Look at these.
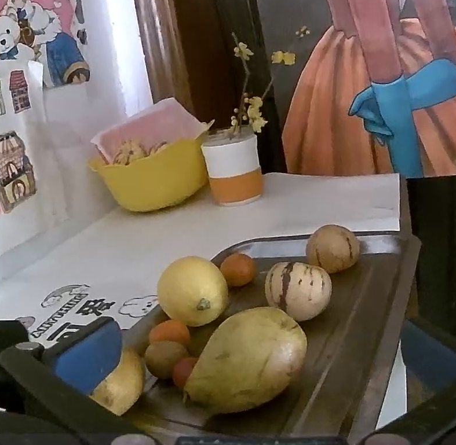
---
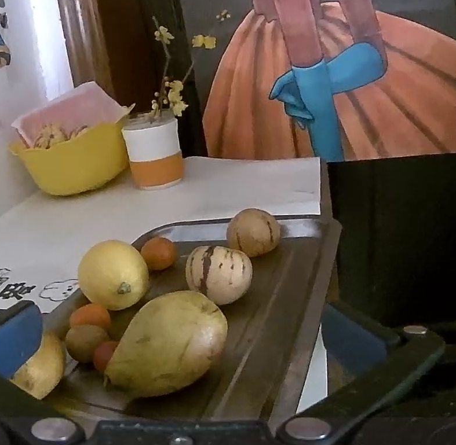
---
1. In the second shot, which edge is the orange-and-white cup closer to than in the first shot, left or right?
Left.
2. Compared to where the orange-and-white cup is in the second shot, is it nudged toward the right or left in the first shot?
Right.
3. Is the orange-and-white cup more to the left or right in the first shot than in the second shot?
Right.
